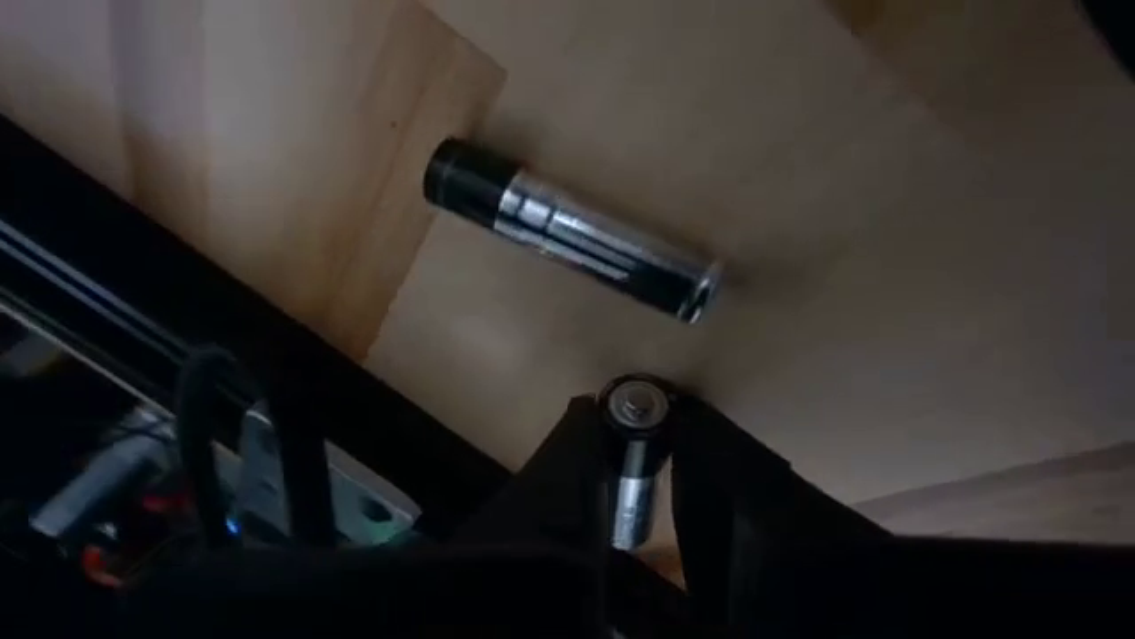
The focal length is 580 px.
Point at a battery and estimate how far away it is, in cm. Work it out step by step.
Position in the image: (479, 185)
Opposite edges: (429, 161), (712, 294)
Size in pixels = √((712 − 429)² + (294 − 161)²) = 313 px
True size ≈ 4.0 cm
Distance = focal length × true size / size in pixels = 580 × 4.0 / 313 = 7.4 cm
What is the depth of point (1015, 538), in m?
0.075
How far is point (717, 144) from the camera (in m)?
0.060
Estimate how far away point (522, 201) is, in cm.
7.2
